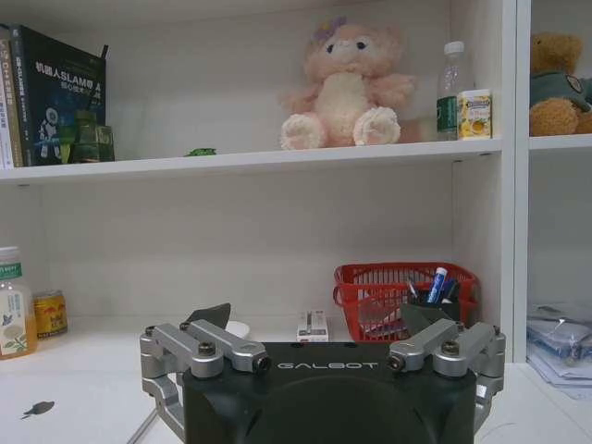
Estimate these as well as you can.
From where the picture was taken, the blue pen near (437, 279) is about 58.9 centimeters away.
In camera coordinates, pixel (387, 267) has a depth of 79.7 centimeters.
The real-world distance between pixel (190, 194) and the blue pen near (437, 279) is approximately 55.9 centimeters.
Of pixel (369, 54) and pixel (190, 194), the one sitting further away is pixel (190, 194).
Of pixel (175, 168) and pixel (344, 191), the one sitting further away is pixel (344, 191).
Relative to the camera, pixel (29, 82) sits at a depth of 66.5 centimeters.
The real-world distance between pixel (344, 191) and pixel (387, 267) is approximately 19.2 centimeters.
